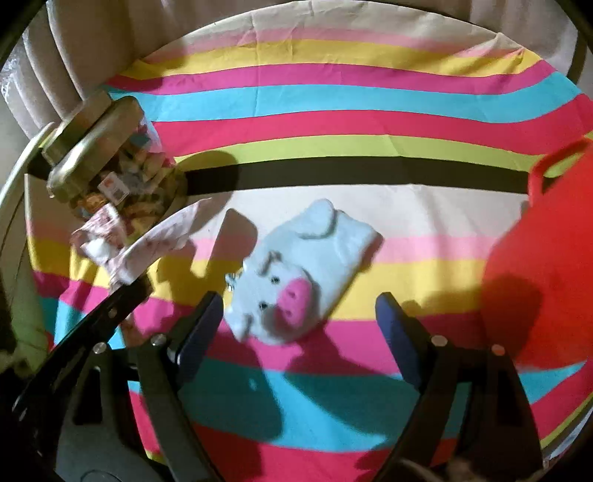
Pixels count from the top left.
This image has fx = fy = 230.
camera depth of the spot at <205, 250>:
20.8 cm.
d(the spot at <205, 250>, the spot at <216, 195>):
7.0 cm.
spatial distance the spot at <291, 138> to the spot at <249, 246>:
15.6 cm.
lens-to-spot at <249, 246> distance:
20.3 cm.
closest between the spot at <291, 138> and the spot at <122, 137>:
The spot at <122, 137>.
